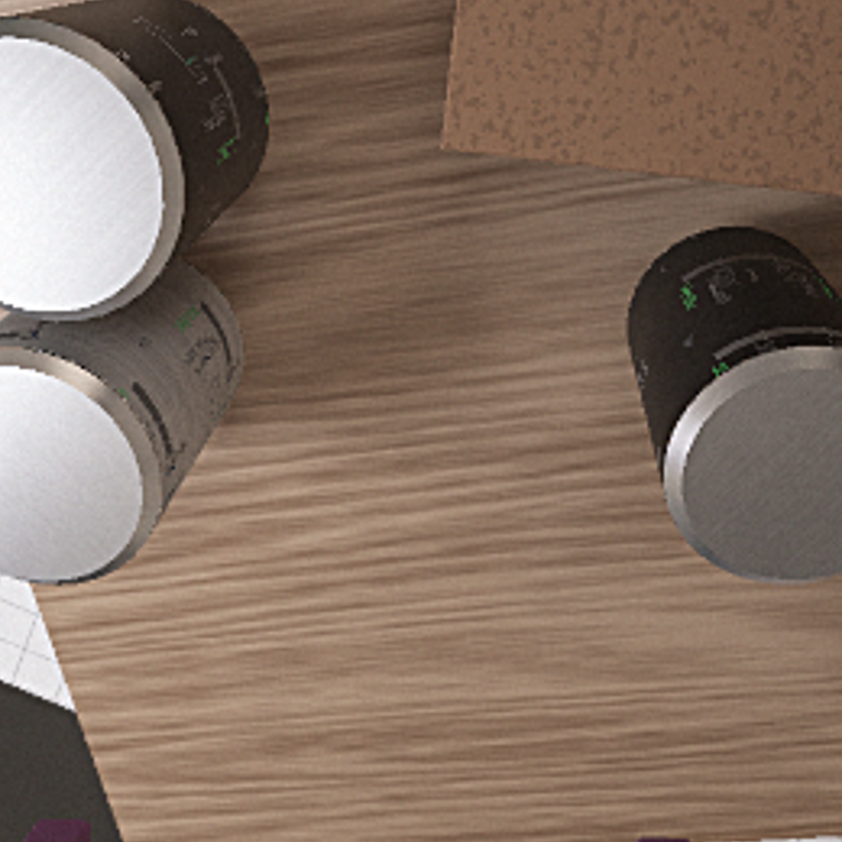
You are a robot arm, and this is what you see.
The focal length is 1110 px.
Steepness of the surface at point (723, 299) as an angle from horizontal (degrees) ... 90
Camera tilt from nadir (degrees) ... 24
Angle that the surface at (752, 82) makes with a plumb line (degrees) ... 90
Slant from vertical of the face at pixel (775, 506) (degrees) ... 90
